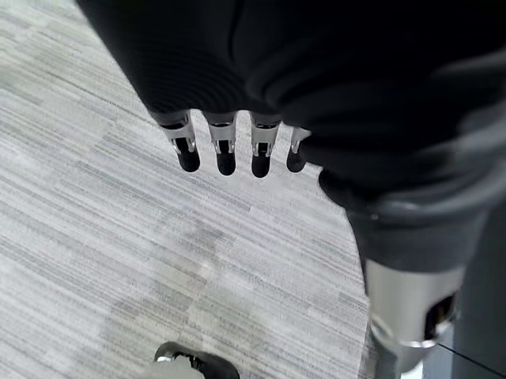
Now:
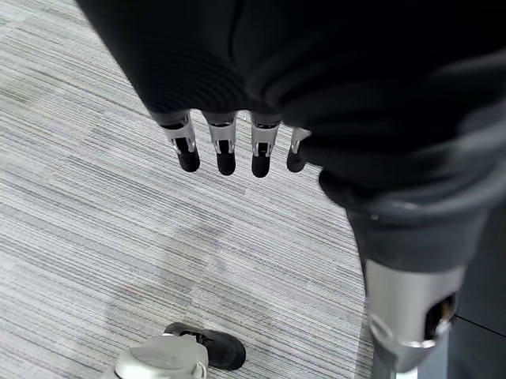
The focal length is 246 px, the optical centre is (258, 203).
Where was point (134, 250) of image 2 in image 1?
[133, 262]
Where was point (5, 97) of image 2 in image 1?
[21, 99]
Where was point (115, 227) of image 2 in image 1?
[116, 236]
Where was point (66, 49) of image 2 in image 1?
[85, 56]
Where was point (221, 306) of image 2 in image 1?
[218, 327]
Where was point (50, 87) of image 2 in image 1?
[66, 92]
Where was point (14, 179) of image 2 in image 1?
[21, 181]
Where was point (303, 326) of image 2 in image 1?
[302, 354]
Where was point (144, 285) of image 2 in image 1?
[141, 299]
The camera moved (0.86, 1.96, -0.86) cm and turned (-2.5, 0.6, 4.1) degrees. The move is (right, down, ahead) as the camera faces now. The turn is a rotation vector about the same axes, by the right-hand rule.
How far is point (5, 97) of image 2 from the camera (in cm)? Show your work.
In image 1: (21, 99)
Lens distortion: small
Without the rotation = (21, 99) rotated by (2.5, -0.6, -4.1) degrees = (4, 103)
Disparity in y = 103 − 97 = 6 px, too small to triangulate
Estimated depth ≈ 64.1 cm
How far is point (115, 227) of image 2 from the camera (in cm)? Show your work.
In image 1: (116, 236)
Lens distortion: small
Without the rotation = (116, 236) rotated by (2.5, -0.6, -4.1) degrees = (116, 235)
Disparity in y = 235 − 227 = 8 px, too small to triangulate
Estimated depth ≈ 58.0 cm
